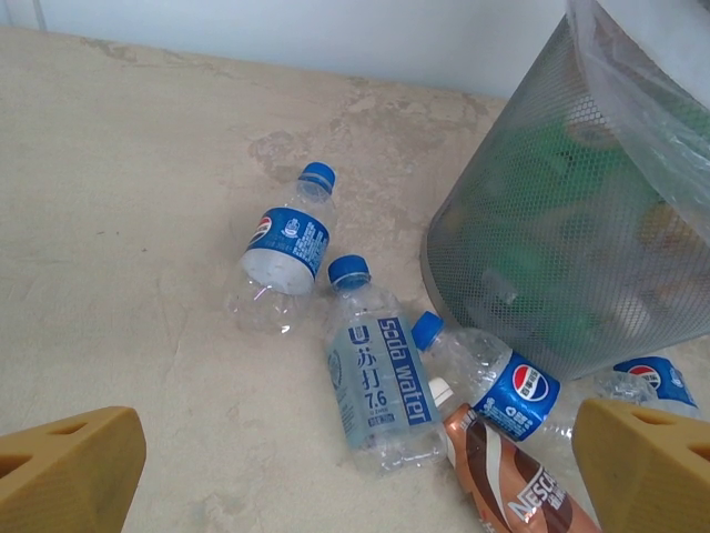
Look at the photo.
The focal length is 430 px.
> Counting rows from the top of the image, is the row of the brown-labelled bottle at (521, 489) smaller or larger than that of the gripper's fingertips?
The row number is larger for the brown-labelled bottle at (521, 489).
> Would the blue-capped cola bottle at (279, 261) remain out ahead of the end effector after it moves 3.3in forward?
yes
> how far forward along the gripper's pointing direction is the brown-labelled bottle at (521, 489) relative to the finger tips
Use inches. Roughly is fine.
4in or so.
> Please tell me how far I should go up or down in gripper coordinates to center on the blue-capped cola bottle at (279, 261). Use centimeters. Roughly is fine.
Shift 6cm down.
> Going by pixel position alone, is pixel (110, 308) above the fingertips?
Yes.
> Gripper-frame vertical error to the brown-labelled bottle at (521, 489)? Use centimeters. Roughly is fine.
It's 18cm down.
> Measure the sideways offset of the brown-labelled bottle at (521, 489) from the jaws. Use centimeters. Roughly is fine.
11cm to the right, approximately.
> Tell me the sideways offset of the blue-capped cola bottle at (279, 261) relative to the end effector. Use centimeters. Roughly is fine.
Best guess: 5cm to the left.
